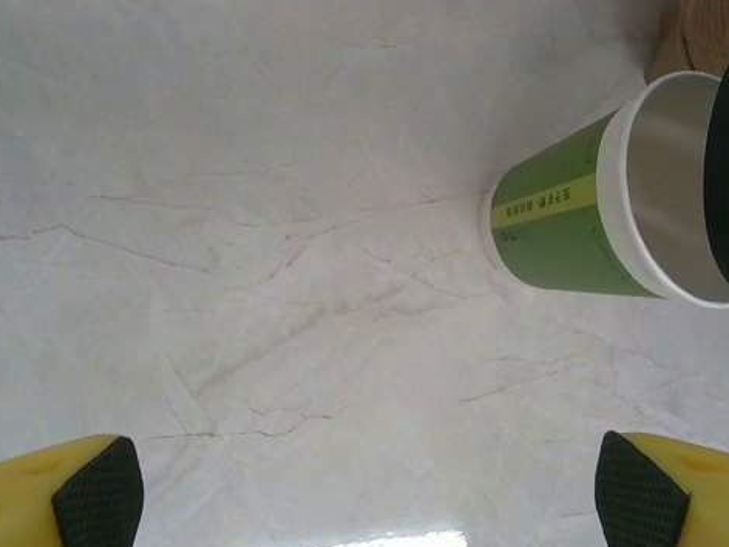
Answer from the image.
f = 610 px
Camera-to-cup at x=556, y=227 range? Answer in mm.
248 millimeters
need distance the point at x=692, y=356 to the cup at x=556, y=227
Answer in mm.
175 millimeters
How much distance separates the camera from the point at x=447, y=407? Answer in mm.
296 millimeters
Which of these is closer to the viewer: the point at x=564, y=96 or the point at x=19, y=360?
the point at x=19, y=360
which one is more distant the point at x=430, y=492 or the point at x=692, y=356
the point at x=692, y=356
